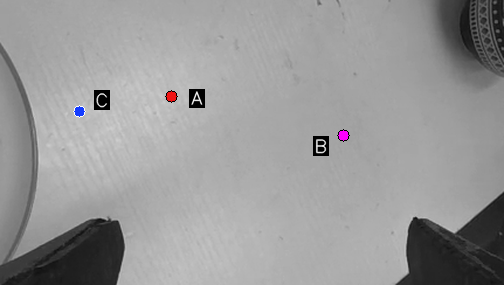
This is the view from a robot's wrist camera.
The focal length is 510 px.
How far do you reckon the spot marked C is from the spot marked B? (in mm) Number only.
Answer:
193
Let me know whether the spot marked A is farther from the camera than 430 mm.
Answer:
No
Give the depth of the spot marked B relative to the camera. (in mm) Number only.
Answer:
387
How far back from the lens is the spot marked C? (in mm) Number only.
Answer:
291
